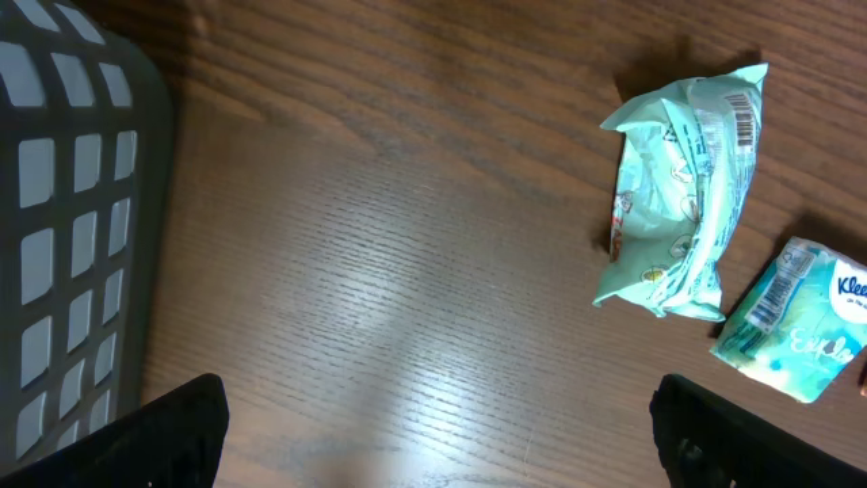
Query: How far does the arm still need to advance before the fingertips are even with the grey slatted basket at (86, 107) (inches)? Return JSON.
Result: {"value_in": 3.7}
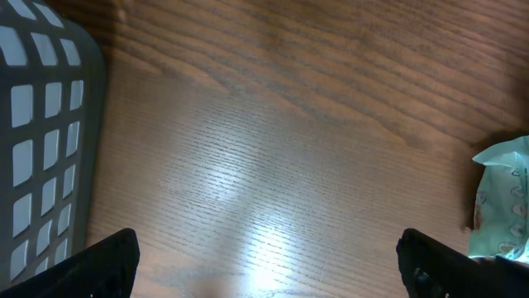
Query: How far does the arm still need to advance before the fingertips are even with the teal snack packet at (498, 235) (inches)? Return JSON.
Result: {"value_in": 3.8}
